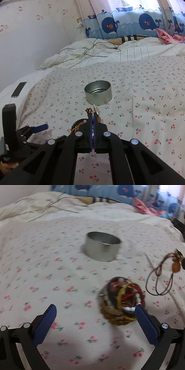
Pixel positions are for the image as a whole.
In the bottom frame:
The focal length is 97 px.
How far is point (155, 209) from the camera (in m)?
0.831
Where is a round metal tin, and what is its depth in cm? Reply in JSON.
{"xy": [102, 248], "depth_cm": 22.1}
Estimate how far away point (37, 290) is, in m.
0.165
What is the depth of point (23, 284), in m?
0.169
